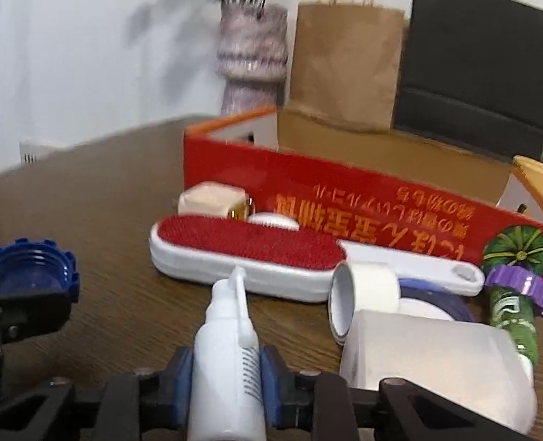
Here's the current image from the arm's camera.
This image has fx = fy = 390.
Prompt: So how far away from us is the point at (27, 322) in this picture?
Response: Approx. 11.7 cm

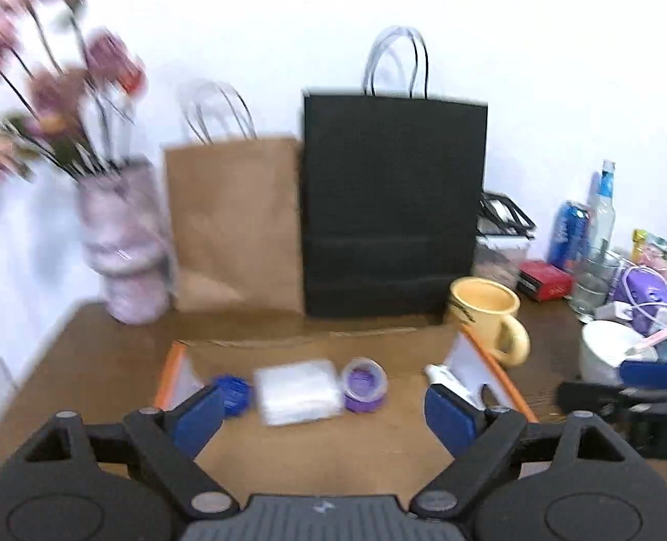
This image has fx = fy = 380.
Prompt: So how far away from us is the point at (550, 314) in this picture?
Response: Approx. 58.4 cm

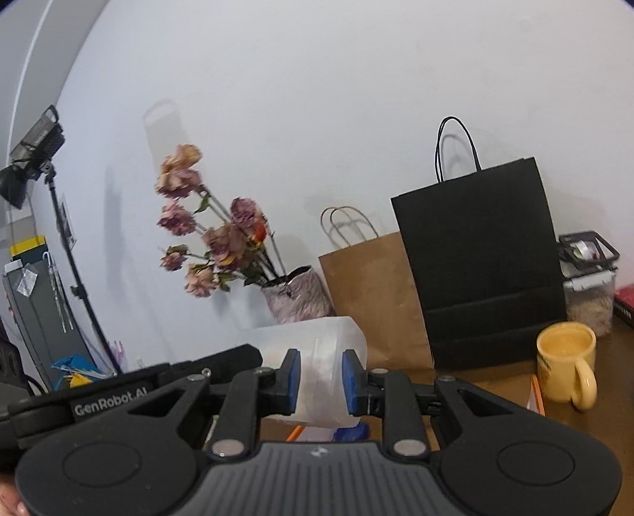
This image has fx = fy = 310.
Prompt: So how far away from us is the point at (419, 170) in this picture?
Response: Approx. 54.6 cm

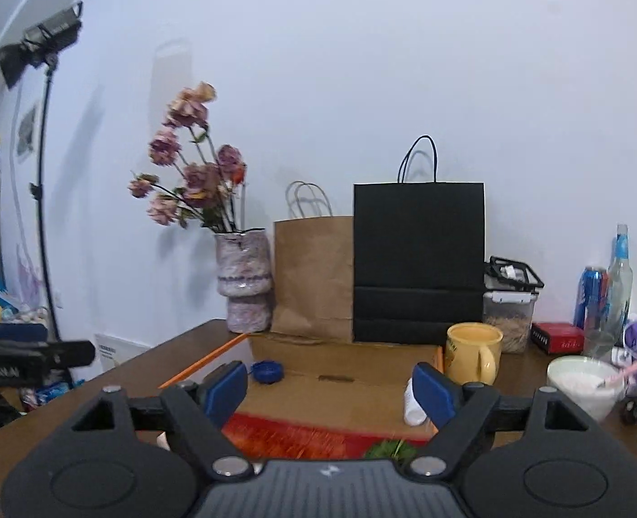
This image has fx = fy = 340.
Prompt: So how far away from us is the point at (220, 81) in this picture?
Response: Approx. 83.5 cm

